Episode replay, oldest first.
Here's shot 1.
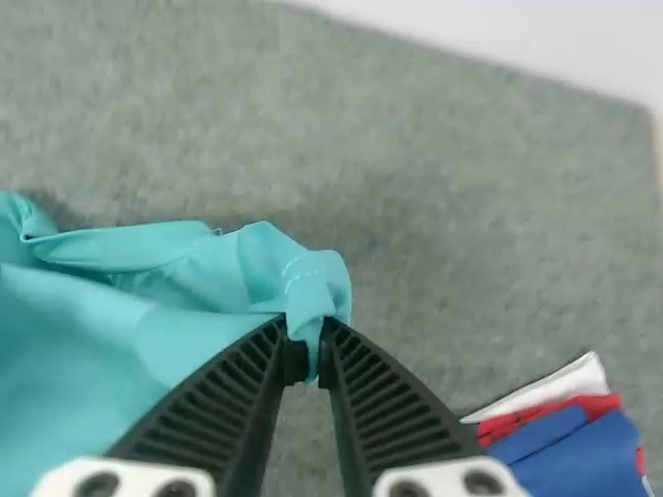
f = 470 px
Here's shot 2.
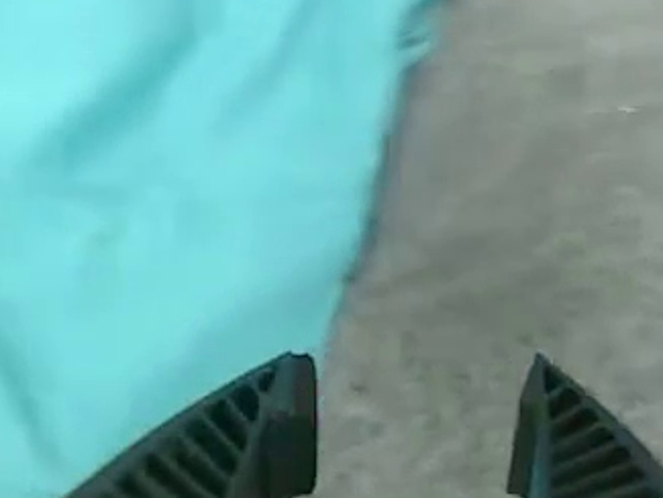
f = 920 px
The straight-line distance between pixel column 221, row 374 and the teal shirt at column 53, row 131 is 0.079 metres.
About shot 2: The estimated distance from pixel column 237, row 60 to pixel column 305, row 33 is 0.021 metres.
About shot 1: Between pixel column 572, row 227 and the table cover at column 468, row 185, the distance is 0.113 metres.
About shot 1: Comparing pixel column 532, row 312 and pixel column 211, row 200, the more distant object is pixel column 532, row 312.
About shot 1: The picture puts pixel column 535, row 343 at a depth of 0.398 metres.
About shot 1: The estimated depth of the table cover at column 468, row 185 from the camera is 0.417 metres.
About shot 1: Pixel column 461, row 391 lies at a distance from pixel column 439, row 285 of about 0.084 metres.
